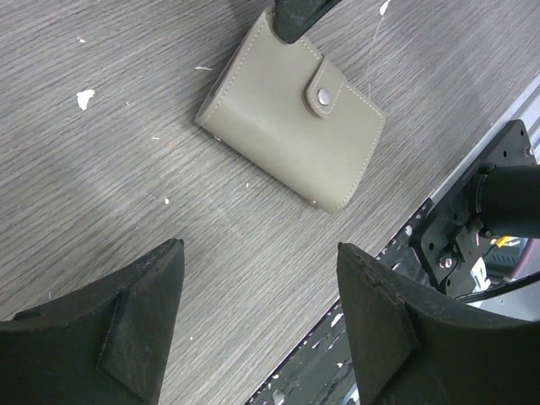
- Determine whether the wallet is narrower than 20 cm. Yes or no?
= yes
